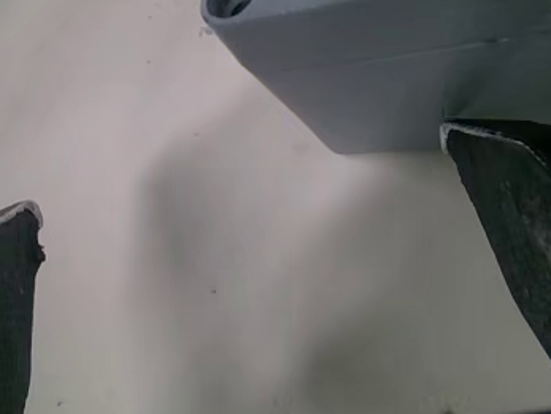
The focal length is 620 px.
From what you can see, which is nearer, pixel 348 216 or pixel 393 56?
pixel 393 56

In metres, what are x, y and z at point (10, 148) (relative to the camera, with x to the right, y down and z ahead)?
(-0.071, -0.015, 0.159)

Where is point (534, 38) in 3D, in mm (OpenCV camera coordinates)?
(32, -21, 81)

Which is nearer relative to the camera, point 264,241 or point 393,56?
point 393,56

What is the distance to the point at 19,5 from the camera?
0.17 m

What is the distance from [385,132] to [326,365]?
4.3 centimetres

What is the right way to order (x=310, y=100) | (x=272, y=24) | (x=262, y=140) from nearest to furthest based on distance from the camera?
(x=272, y=24) < (x=310, y=100) < (x=262, y=140)

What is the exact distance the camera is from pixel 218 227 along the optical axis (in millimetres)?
133

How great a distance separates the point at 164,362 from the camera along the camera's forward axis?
12.7cm

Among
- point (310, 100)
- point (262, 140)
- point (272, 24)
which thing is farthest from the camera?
point (262, 140)

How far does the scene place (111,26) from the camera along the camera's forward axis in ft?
0.52

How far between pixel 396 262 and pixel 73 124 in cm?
8.6

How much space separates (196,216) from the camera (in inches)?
5.31

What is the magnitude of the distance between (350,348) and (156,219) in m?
0.05

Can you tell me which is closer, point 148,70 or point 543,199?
point 543,199

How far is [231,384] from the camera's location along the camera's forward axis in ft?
0.40

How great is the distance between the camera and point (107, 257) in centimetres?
13.8

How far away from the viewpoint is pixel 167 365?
126 mm

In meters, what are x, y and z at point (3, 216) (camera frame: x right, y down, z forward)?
(-0.042, 0.002, 0.092)

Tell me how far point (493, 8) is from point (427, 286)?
0.06m

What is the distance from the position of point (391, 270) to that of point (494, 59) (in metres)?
0.05

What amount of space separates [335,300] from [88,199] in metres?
0.06

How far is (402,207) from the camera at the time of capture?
12.2 centimetres
